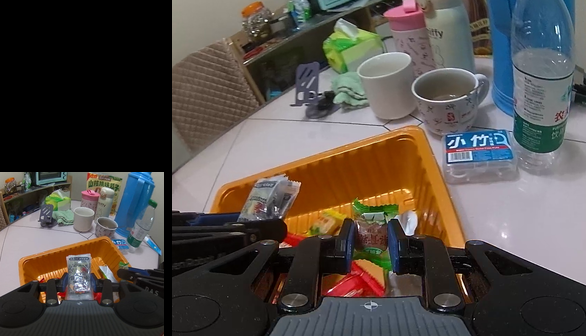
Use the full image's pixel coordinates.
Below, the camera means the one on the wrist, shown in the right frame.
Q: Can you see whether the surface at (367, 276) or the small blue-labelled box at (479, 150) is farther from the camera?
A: Depth comparison of the surface at (367, 276) and the small blue-labelled box at (479, 150): the farther is the small blue-labelled box at (479, 150).
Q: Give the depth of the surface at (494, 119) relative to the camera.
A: The camera's distance to the surface at (494, 119) comes out to 348mm.
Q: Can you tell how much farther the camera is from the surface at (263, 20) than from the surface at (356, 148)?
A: Relative to the camera, the surface at (263, 20) is deeper than the surface at (356, 148) by 677mm.
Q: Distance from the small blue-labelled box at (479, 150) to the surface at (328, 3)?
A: The small blue-labelled box at (479, 150) lies at a distance from the surface at (328, 3) of about 1046mm.
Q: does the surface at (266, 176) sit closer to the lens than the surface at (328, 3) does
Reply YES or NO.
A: YES
